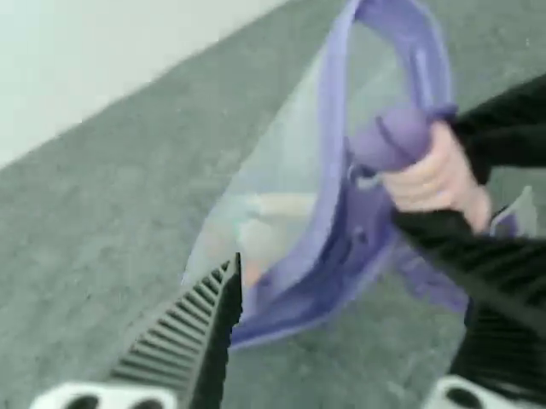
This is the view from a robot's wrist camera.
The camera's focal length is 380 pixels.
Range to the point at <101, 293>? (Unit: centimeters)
approx. 26.8 cm
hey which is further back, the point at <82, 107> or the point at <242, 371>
the point at <82, 107>
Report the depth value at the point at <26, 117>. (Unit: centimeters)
approx. 38.4 cm
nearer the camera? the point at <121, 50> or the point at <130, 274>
the point at <130, 274>
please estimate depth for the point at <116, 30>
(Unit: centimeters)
approx. 39.6 cm
